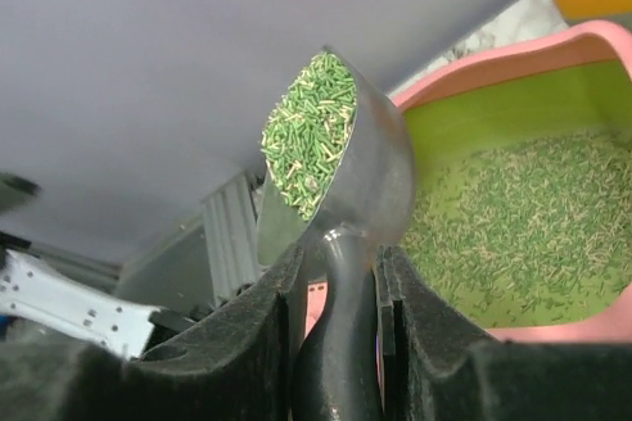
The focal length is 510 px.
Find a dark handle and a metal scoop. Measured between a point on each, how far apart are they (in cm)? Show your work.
Dark handle: pixel (337, 401), depth ≈ 9.5 cm
Metal scoop: pixel (362, 213), depth ≈ 16.2 cm
Gap in the image plane ≈ 3.3 cm
Depth gap = 16.2 - 9.5 = 6.7 cm
Total distance = sqrt(gap in the image plane^2 + depth gap^2) = sqrt(3.3^2 + 6.7^2) = 7.5 cm
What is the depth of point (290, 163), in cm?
23.4
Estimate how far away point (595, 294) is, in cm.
43.0
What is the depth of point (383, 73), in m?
0.696
